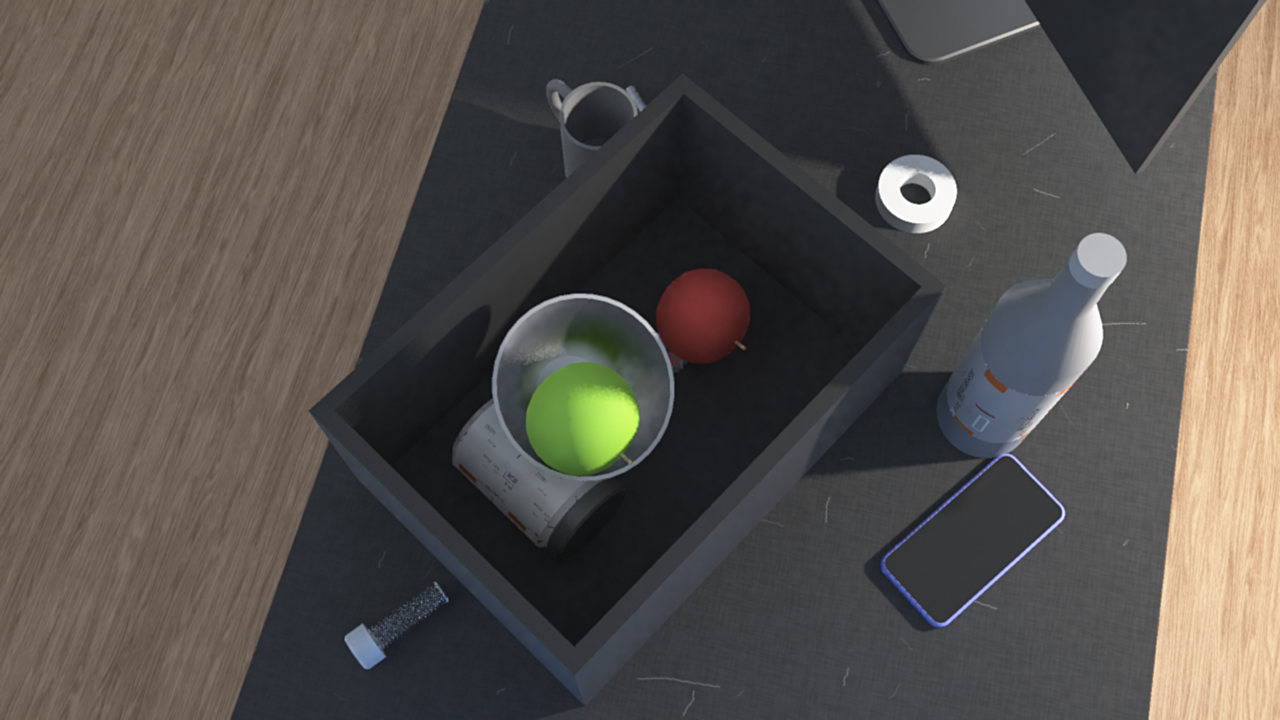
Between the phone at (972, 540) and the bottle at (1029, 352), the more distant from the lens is the phone.
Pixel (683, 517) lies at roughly 105 cm from the camera.
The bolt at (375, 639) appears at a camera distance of 99 cm.
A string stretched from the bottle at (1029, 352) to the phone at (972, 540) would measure 21 cm.
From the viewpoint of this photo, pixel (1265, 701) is 164 cm away.
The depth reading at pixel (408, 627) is 102 cm.
